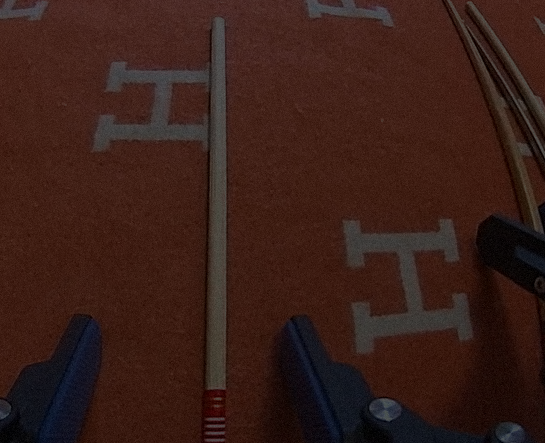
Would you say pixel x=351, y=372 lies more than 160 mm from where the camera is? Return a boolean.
false
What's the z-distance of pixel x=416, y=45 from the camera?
The distance from the camera to pixel x=416, y=45 is 199 mm.
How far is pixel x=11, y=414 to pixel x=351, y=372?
The estimated distance from pixel x=351, y=372 to pixel x=11, y=414 is 73 mm.
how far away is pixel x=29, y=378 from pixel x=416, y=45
The distance of pixel x=416, y=45 from pixel x=29, y=378 is about 210 mm.
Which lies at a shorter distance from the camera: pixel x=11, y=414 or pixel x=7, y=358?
Looking at pixel x=11, y=414 and pixel x=7, y=358, the camera sits closer to pixel x=11, y=414.
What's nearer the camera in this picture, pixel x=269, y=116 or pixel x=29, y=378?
Of pixel x=269, y=116 and pixel x=29, y=378, the one in front from the camera's view is pixel x=29, y=378.
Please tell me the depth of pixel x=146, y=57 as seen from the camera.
The distance from the camera to pixel x=146, y=57 comes out to 167 mm.
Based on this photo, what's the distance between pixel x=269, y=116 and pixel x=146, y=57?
The estimated distance from pixel x=146, y=57 to pixel x=269, y=116 is 57 mm.
